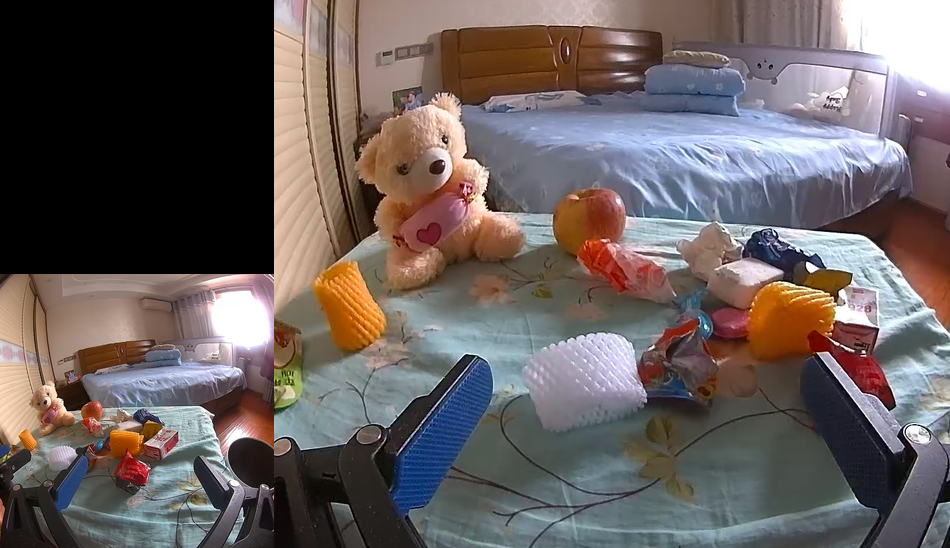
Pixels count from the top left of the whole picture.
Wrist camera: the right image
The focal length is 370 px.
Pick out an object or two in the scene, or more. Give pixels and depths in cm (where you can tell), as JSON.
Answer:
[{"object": "apple", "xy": [590, 217], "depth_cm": 44.1}, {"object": "teddy bear", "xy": [432, 190], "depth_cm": 38.2}, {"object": "crumpled colourful wrapper", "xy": [680, 363], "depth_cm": 28.1}, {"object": "white foam net", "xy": [587, 381]}, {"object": "light green flowered cloth", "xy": [601, 504], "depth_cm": 20.0}, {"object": "bed", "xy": [692, 155], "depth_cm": 74.4}]

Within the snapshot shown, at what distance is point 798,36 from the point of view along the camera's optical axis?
2283 mm

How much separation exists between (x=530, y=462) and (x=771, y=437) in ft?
0.555

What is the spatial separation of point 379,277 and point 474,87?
215.0 cm

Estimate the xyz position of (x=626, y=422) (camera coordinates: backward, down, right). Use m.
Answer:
(-0.255, 0.108, 0.008)

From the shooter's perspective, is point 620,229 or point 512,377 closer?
point 512,377

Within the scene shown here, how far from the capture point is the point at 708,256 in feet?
1.348

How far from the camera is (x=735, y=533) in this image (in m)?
0.173

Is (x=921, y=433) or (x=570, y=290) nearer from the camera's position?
(x=921, y=433)

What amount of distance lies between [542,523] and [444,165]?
0.350m

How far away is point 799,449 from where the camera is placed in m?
0.221

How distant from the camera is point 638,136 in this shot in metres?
0.997

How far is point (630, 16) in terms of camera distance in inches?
98.93

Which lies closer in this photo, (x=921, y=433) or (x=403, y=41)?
(x=921, y=433)

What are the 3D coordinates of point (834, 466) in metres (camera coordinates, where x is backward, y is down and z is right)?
(-0.202, 0.138, 0.150)

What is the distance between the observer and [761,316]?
0.959 ft

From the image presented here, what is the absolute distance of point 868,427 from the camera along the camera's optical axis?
0.068 m

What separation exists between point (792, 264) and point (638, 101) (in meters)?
2.041
